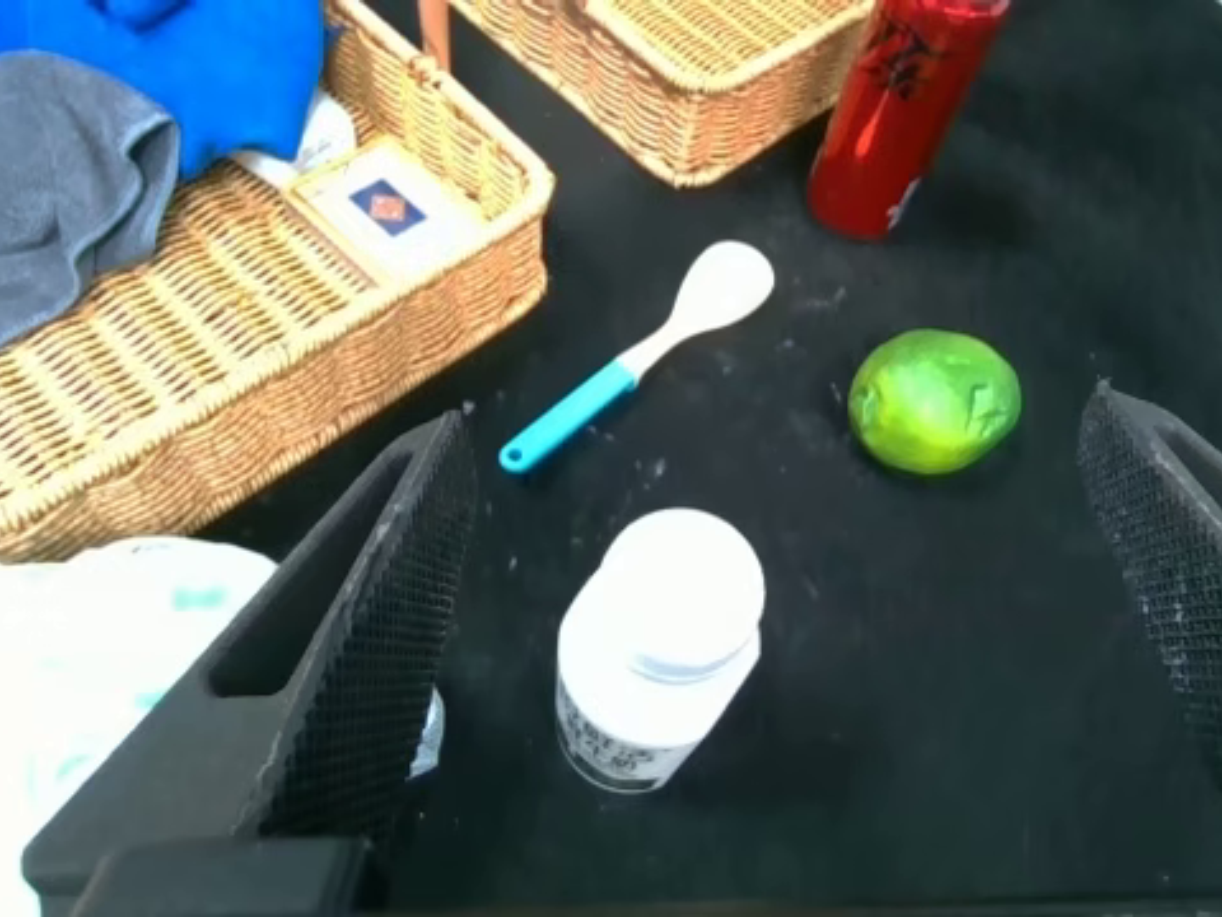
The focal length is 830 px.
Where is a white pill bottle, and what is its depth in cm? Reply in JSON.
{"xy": [658, 650], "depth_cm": 19.2}
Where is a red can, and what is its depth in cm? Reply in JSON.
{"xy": [905, 115], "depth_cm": 40.2}
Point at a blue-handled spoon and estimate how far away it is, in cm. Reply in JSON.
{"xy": [640, 357], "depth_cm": 39.5}
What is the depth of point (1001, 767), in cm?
33.5
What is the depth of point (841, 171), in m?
0.437
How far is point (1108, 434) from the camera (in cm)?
11.1
